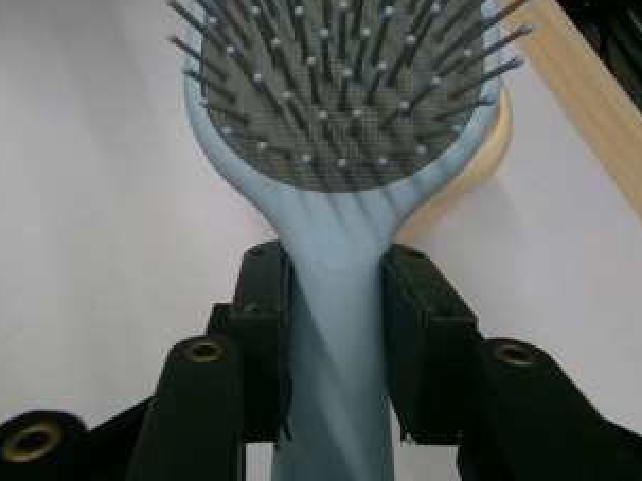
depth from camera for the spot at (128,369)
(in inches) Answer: It's roughly 9.6 in from the lens.
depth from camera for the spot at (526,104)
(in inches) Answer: It's roughly 14.6 in from the lens.
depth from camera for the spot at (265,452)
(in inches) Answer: It's roughly 9.6 in from the lens.
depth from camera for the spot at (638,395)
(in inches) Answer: It's roughly 12.0 in from the lens.
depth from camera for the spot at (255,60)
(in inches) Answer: It's roughly 3.3 in from the lens.
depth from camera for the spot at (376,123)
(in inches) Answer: It's roughly 3.3 in from the lens.
